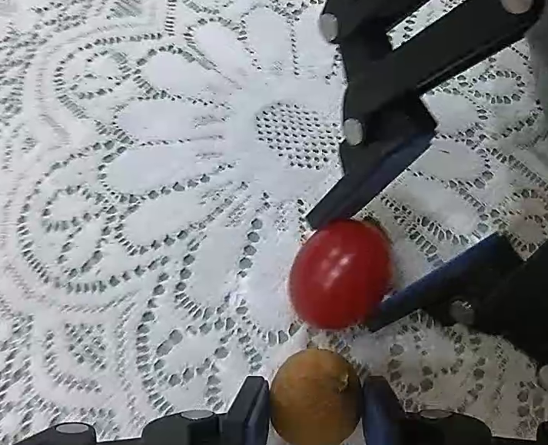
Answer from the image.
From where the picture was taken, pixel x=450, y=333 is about 184 mm away.
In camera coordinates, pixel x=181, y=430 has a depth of 104 mm.
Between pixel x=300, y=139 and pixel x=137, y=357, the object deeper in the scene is pixel x=300, y=139.
